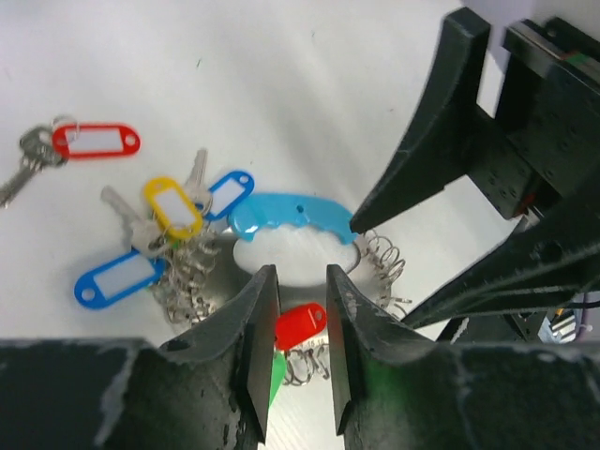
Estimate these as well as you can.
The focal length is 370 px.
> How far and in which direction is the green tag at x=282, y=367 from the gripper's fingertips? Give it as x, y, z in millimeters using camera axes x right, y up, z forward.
(-12, -70, 78)
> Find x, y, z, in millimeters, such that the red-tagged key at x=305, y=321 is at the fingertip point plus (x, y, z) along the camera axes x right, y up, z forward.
(2, -48, 104)
